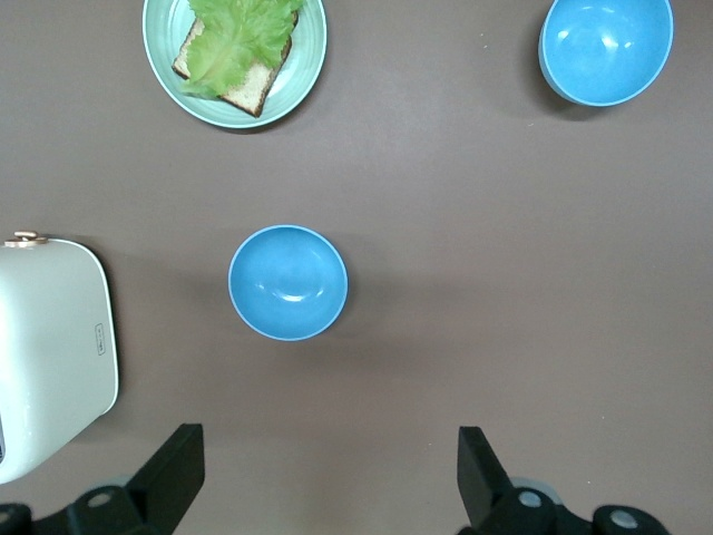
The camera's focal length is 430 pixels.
To centre the green plate at pixel (x=167, y=17) in a zoomed-in view, which direction should the image itself be dragged, right or left?
Answer: right
Of two statements, 'the green plate at pixel (x=167, y=17) is left of the centre' and 'the green plate at pixel (x=167, y=17) is right of the centre', which is true, the second or the first?
Answer: the first
